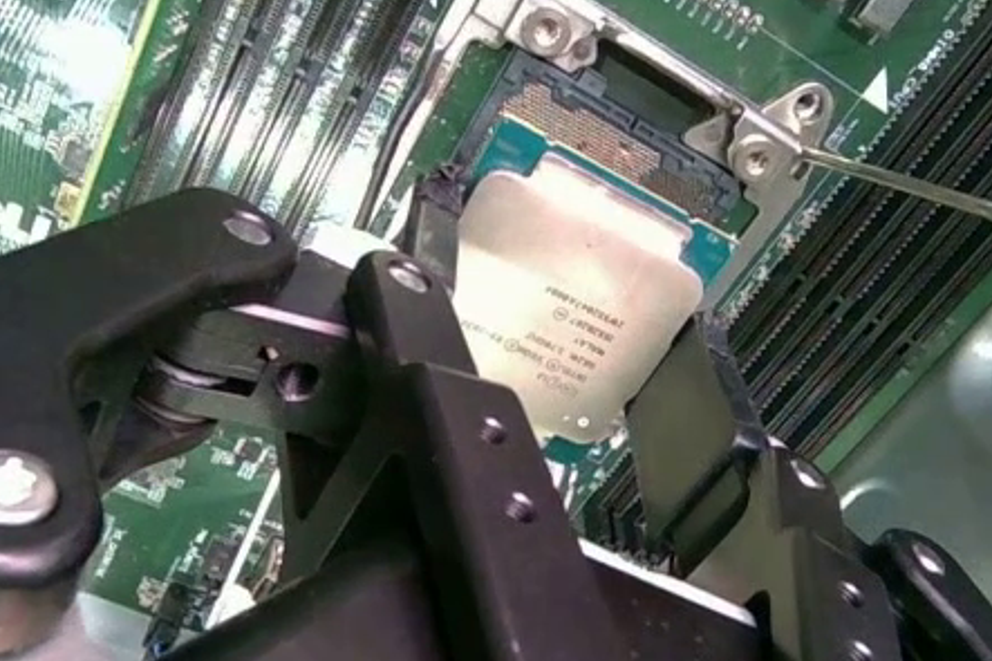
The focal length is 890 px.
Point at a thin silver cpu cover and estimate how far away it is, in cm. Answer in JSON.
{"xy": [578, 292], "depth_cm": 14.7}
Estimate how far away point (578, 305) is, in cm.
14.8
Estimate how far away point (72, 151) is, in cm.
16.7
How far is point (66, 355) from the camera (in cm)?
7.5
